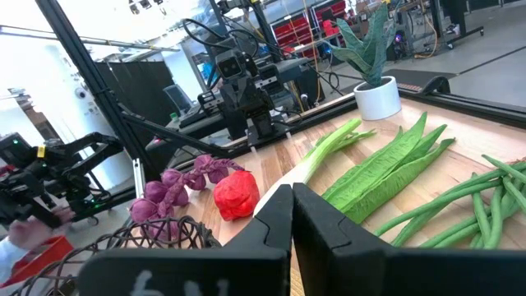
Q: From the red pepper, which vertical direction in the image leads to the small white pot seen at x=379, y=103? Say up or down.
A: up
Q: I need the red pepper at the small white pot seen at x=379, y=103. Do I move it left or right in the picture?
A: right
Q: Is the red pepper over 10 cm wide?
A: no
